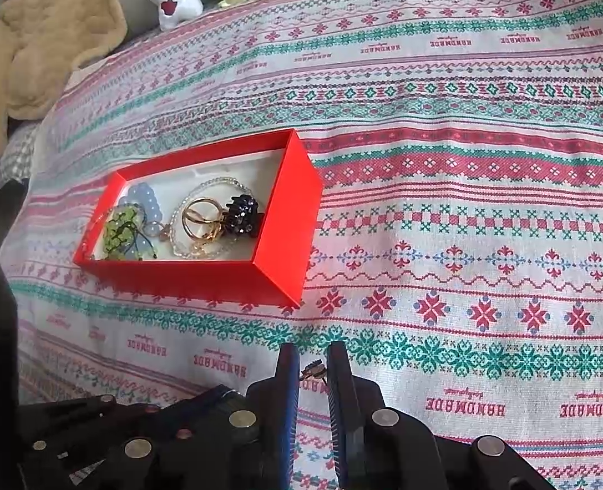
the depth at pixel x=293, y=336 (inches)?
It's 7.3 inches away.

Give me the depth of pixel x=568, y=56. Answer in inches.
Around 7.9 inches.

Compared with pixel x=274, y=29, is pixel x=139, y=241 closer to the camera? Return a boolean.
True

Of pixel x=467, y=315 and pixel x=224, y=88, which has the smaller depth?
Should be pixel x=467, y=315.

